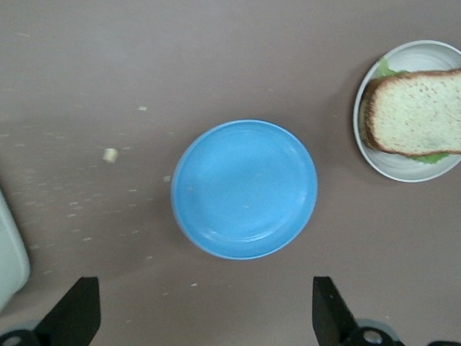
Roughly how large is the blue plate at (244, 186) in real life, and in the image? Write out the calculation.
Actual size ≈ 20.3 cm
Edges: (171, 189), (317, 189)
Size in pixels = 317 − 171 = 146 px
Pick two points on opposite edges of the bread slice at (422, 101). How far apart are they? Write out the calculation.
Actual size ≈ 11.1 cm
Edges: (422, 71), (424, 155)
Size in pixels = √((424 − 422)² + (155 − 71)²) = 84 px
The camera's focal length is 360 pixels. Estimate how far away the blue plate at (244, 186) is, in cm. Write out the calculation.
Distance from the camera = focal length × actual size ÷ size in pixels = 360 × 20.3 ÷ 146 = 50.1 cm
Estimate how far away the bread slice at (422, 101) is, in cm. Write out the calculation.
Distance from the camera = focal length × actual size ÷ size in pixels = 360 × 11.1 ÷ 84 = 47.6 cm
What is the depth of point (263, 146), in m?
0.501
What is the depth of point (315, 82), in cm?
50.2
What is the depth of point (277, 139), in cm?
49.8
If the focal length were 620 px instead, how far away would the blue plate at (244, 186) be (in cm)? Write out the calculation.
Distance from the camera = focal length × actual size ÷ size in pixels = 620 × 20.3 ÷ 146 = 86.2 cm
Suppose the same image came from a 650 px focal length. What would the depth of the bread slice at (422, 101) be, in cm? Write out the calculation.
Distance from the camera = focal length × actual size ÷ size in pixels = 650 × 11.1 ÷ 84 = 85.9 cm
